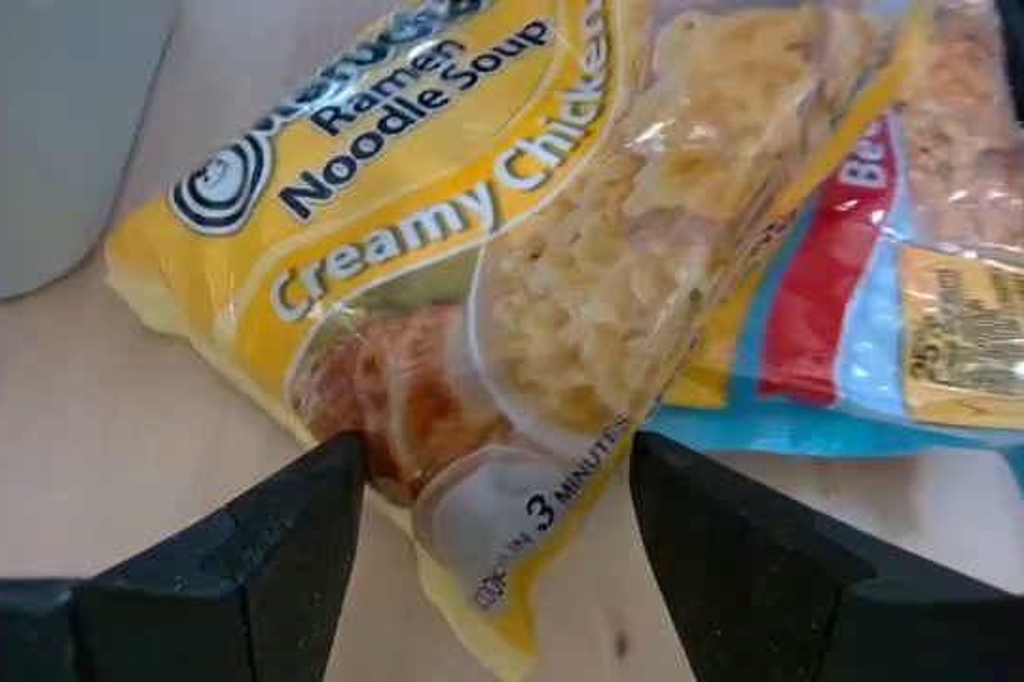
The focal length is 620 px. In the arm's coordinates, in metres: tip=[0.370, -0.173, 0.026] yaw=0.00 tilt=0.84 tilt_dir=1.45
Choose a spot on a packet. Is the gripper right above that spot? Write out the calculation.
Packet: at (480, 540)
Where the gripper would land: (494, 454)
Gap right in the picture ≈ -0.003 m
Gap up in the picture ≈ -0.016 m
Picture right, in the arm's axes = (cos(yaw), sin(yaw)) = (cos(0.00), sin(0.00)) = (1.000, 0.000)
Picture up, in the arm's axes = (-sin(yaw), cos(yaw)) = (0.000, 1.000)
Move = gap right · picture right + gap up · picture up = -0.003 · (1.000, 0.000) + (-0.016) · (0.000, 1.000) = (-0.003, -0.016) m
Goal = tip + move = (0.370, -0.173) + (-0.003, -0.016) = (0.367, -0.189) m
Distance to move = √((-0.003)² + (-0.016)²) = 0.016 m
Lined up (within 0.02 m)? 0.016 < 0.02, so yes
